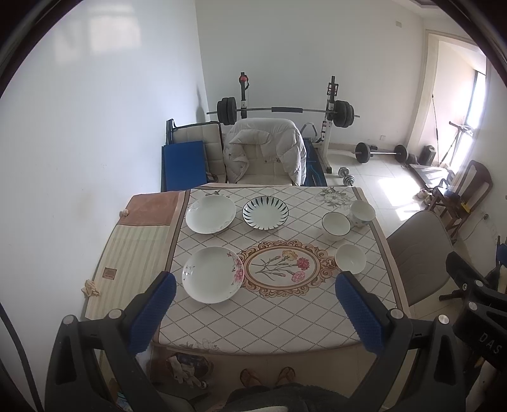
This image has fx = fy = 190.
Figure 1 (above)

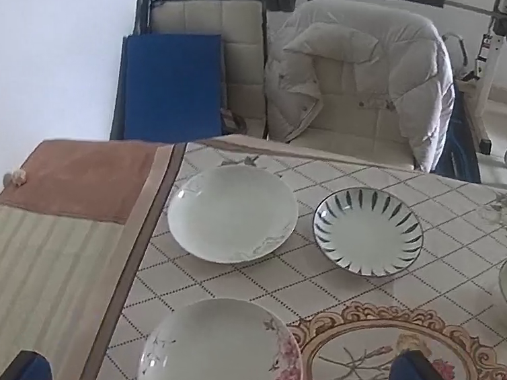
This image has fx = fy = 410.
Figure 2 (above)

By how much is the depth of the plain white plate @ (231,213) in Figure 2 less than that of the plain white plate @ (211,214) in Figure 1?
0.104 meters
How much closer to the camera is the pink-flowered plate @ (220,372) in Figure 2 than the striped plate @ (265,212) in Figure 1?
0.279 meters
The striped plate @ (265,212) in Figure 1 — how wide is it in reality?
0.184 meters
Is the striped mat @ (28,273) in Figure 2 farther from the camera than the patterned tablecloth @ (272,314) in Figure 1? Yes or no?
Yes
